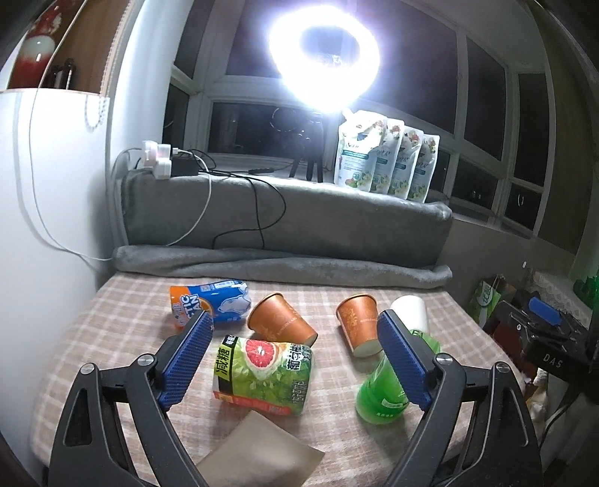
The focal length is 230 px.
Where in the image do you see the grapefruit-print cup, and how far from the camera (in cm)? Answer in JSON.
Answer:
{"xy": [264, 369], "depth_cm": 19.7}

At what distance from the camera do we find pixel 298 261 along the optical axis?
0.481 meters

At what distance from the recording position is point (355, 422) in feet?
0.703

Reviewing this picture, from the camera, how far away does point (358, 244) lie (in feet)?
1.704

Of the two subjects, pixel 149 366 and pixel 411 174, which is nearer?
pixel 149 366

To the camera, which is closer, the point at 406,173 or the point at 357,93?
the point at 357,93

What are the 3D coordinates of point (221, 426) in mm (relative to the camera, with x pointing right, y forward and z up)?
(-82, 190, -195)

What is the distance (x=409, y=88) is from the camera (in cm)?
101.6

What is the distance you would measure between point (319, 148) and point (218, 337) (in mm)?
455

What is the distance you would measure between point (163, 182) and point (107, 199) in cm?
16.7

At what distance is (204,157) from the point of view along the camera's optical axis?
3.446 ft

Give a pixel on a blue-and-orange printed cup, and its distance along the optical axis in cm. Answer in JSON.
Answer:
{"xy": [208, 302], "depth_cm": 31.2}

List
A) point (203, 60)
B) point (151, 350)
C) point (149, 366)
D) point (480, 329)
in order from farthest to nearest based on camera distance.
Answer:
point (203, 60), point (480, 329), point (151, 350), point (149, 366)

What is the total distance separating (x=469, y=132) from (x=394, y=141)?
124.3 centimetres

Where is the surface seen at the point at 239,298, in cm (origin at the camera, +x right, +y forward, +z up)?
(-8.4, 33.3, -7.4)

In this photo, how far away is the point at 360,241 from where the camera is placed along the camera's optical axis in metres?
0.518

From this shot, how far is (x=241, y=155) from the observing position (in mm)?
1129

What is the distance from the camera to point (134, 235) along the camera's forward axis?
1.443 ft

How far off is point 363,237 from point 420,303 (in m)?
0.215
